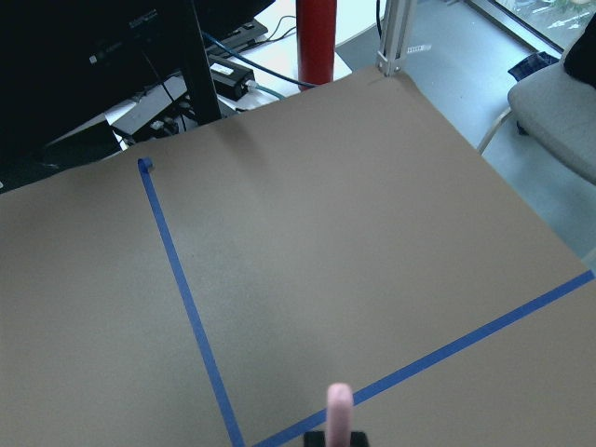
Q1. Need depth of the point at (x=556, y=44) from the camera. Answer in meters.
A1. 1.88 meters.

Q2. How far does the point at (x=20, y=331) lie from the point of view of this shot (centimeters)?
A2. 44 centimeters.

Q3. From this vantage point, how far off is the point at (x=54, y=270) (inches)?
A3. 19 inches.

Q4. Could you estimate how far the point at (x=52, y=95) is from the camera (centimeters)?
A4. 51 centimeters.

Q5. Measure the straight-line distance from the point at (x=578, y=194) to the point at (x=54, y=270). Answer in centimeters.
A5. 166 centimeters.

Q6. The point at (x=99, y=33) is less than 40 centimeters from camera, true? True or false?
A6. False.

